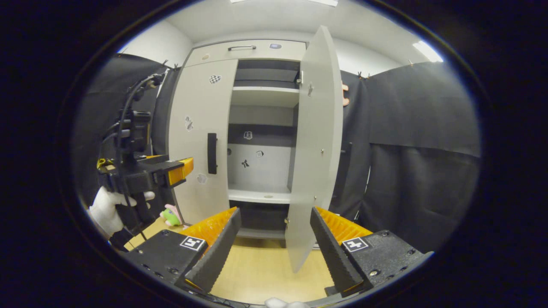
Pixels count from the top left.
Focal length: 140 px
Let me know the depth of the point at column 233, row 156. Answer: Around 78.2 cm.
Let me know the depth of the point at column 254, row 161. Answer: Around 79.3 cm.
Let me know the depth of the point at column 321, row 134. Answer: Around 24.2 cm.
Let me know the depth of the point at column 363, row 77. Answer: Around 89.5 cm.
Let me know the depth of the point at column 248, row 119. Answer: Around 73.5 cm.
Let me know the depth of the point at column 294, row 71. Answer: Around 49.8 cm.
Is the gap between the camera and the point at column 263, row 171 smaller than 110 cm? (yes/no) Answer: Yes.
